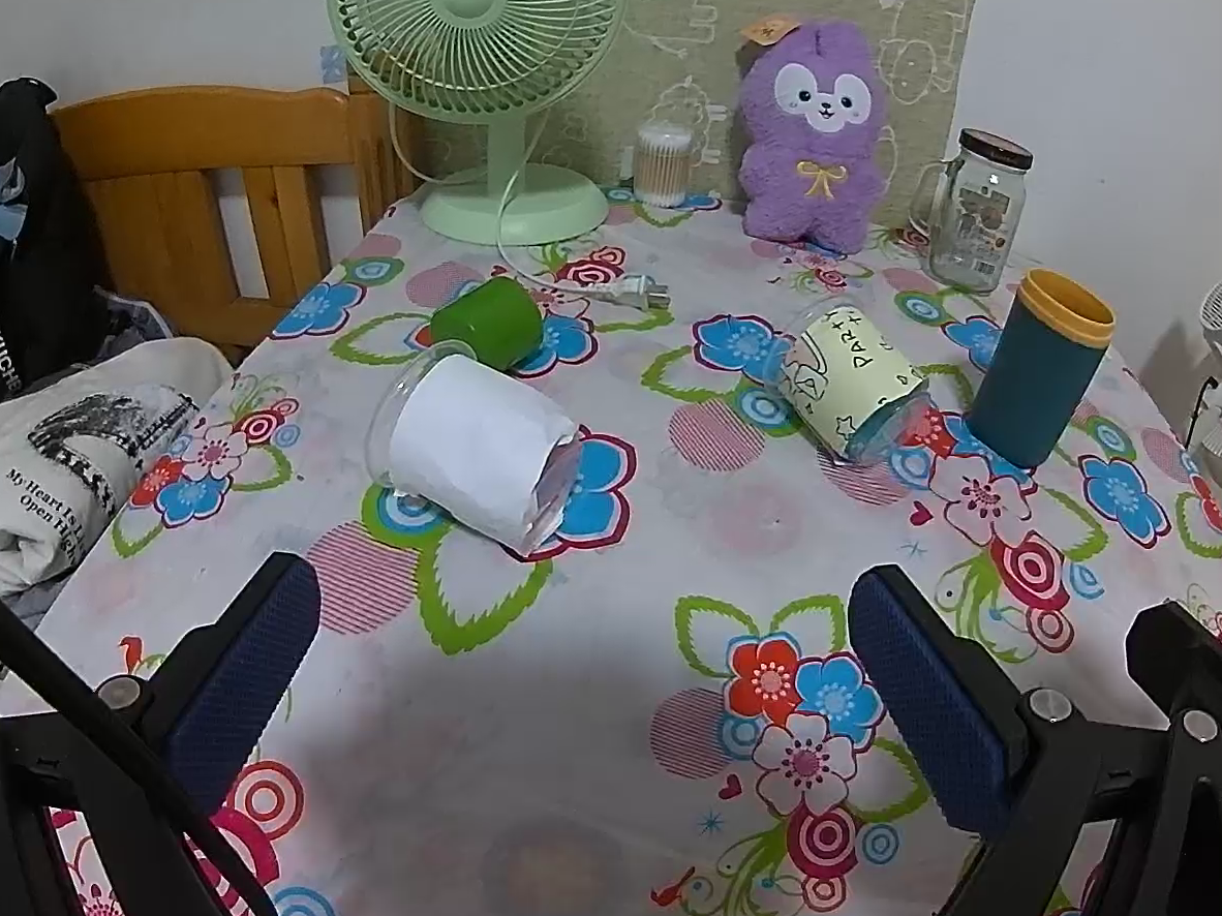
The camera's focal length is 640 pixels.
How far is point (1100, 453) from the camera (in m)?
0.335
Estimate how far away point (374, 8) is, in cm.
38.9
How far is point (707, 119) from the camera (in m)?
0.610
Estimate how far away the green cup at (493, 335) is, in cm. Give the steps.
True size ≈ 5.0 cm
Endpoints: (464, 294), (514, 365)
Size in the image = √((514 - 464)² + (365 - 294)²) = 87 px
Depth = focal length · true size / size in the image = 640 · 5.0 / 87 = 36.8 cm
